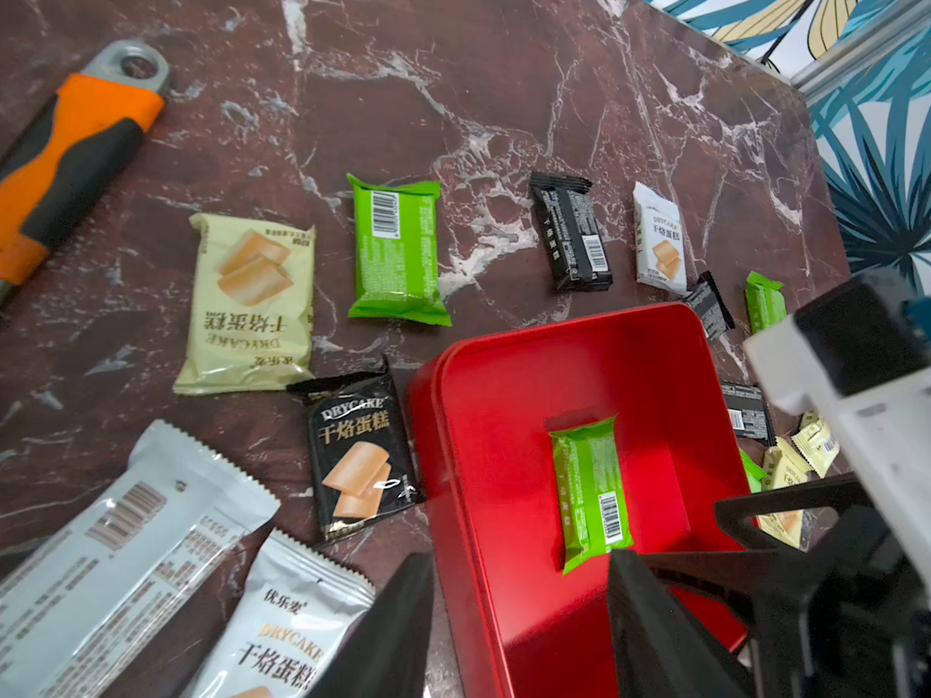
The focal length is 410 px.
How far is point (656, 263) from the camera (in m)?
0.324
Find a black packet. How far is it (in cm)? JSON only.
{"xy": [575, 245], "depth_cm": 28.5}
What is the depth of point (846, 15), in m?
0.524
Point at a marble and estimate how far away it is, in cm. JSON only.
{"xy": [458, 82], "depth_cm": 28.3}
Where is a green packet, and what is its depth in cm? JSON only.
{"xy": [398, 290], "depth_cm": 21.6}
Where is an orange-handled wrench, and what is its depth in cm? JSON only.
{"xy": [81, 138], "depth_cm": 16.6}
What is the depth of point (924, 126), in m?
0.515
